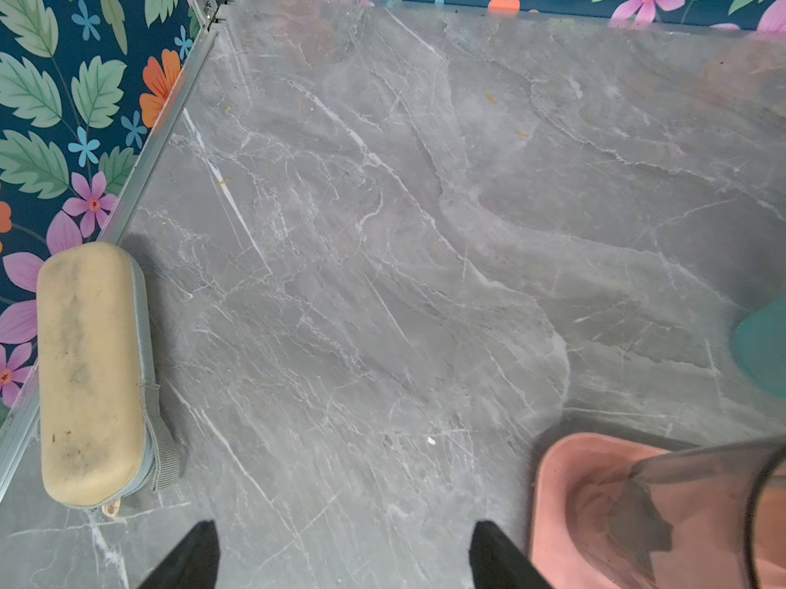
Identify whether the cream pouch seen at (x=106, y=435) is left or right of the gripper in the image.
Pretty sure it's left.
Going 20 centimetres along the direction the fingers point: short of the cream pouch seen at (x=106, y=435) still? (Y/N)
N
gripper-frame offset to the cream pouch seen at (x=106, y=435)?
You'd move 15.1 centimetres to the left, 7.3 centimetres down and 12.4 centimetres forward.
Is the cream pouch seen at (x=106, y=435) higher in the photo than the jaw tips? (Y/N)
Y.
